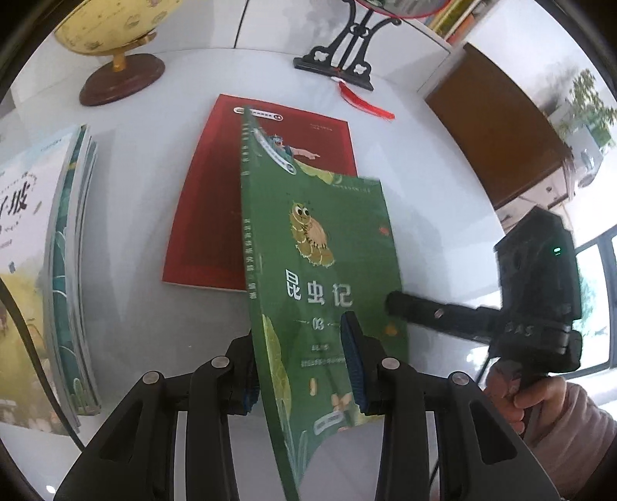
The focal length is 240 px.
What is the depth value of point (144, 328) (inches)? Tell me briefly.
Answer: Point (144, 328) has a depth from the camera of 5.1 inches.
Could you estimate how far point (386, 175) is from the camera (inches)? Tell me briefly.
Answer: The z-distance from the camera to point (386, 175) is 10.6 inches.
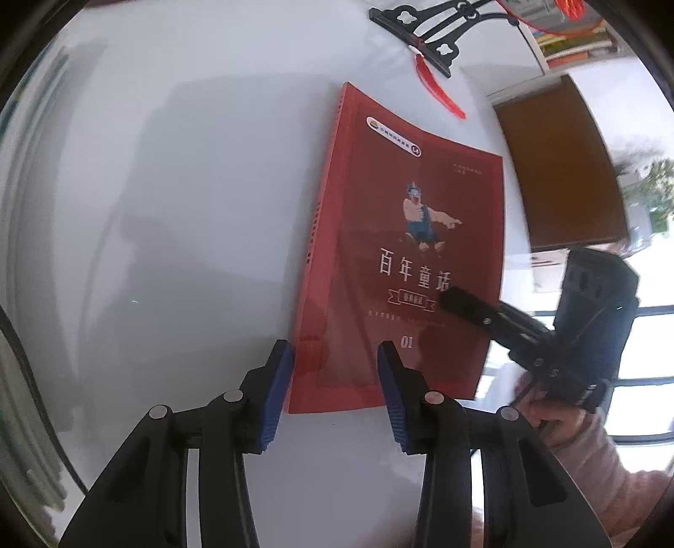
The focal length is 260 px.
What is the depth value of point (415, 264) (inches)? Tell me briefly.
Answer: Point (415, 264) has a depth from the camera of 6.8 inches.
Could you estimate how far point (347, 431) is from the camera (inches)? Tell me briefly.
Answer: The z-distance from the camera to point (347, 431) is 5.7 inches.
